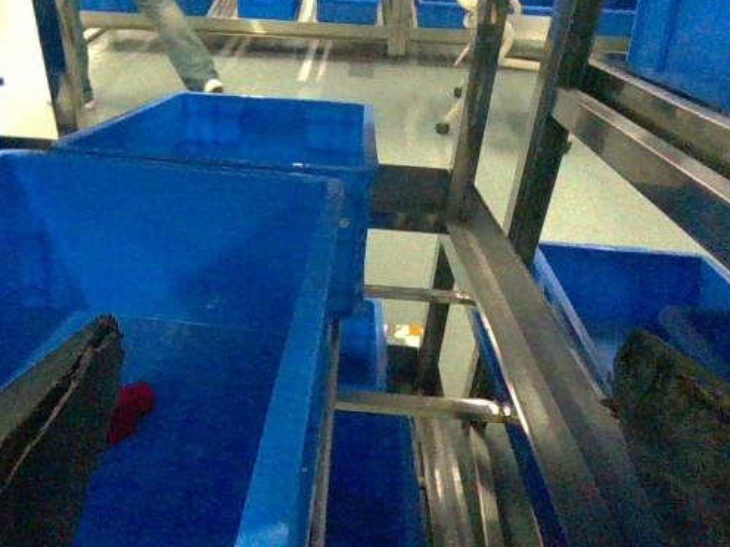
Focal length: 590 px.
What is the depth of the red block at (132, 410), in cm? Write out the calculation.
Physical span: about 3.9 cm
Endpoints: (126, 436), (140, 382)
Apparent span = sqrt((140 - 126)^2 + (436 - 382)^2) = 56 px
Distance = focal length * physical span / apparent span = 590 * 3.9 / 56 = 41.1 cm
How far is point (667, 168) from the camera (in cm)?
52.4
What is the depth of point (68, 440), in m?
0.079
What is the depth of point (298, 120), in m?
0.988
